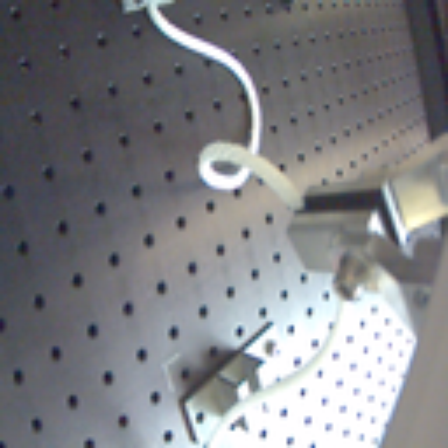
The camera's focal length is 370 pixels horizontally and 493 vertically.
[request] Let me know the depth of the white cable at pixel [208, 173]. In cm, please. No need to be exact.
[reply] approx. 23cm
